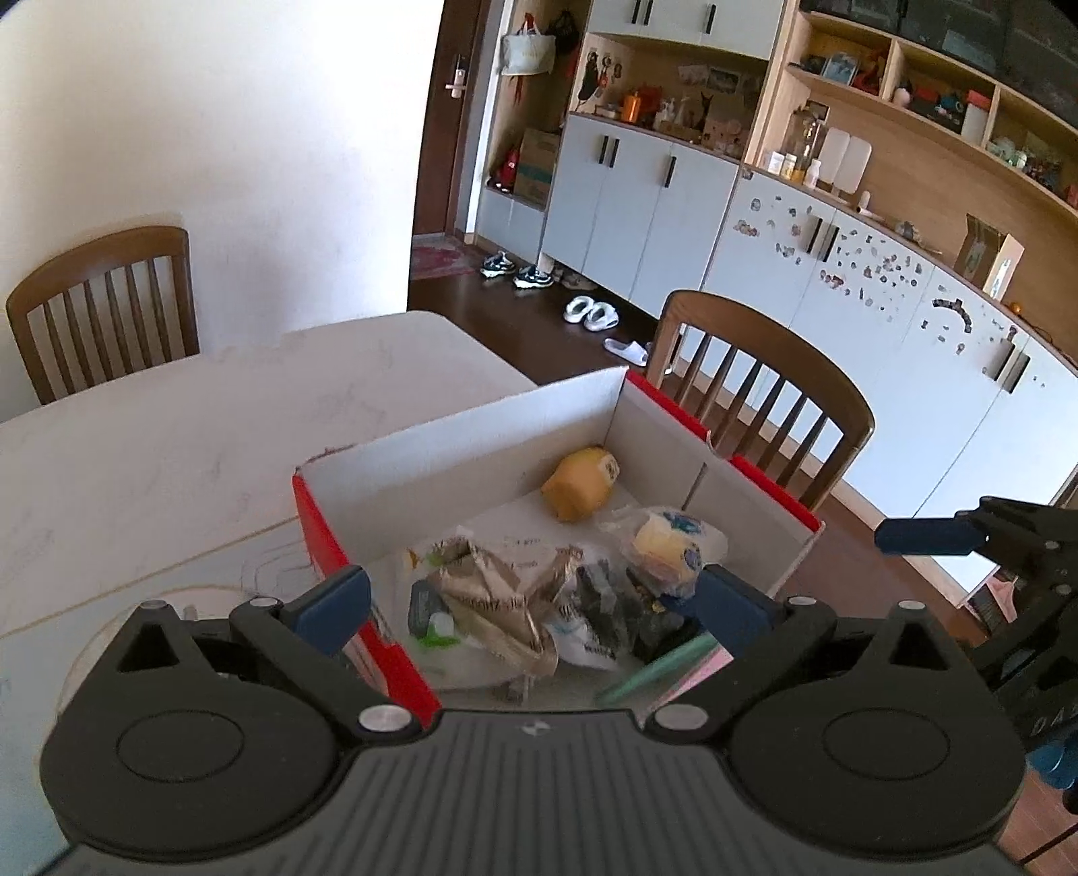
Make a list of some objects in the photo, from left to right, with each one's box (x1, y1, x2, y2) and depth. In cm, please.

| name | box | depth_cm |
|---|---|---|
| red and white box | [293, 369, 822, 724] | 37.7 |
| red doormat | [410, 235, 482, 280] | 279.6 |
| black sneaker | [480, 251, 517, 278] | 266.7 |
| white tote bag | [501, 13, 556, 77] | 223.3 |
| brown cardboard box | [514, 129, 560, 209] | 236.9 |
| black sneaker | [514, 265, 554, 289] | 259.1 |
| white cabinet | [542, 116, 618, 272] | 222.0 |
| white slipper | [563, 295, 596, 324] | 240.3 |
| white cabinet | [581, 127, 672, 298] | 196.1 |
| white slipper | [583, 303, 619, 332] | 239.0 |
| clear plastic food bag | [599, 507, 728, 598] | 33.7 |
| white slipper | [604, 338, 648, 367] | 221.2 |
| white cabinet | [629, 144, 738, 318] | 182.4 |
| wooden chair | [646, 291, 875, 509] | 79.0 |
| white cabinet | [846, 270, 1026, 517] | 134.3 |

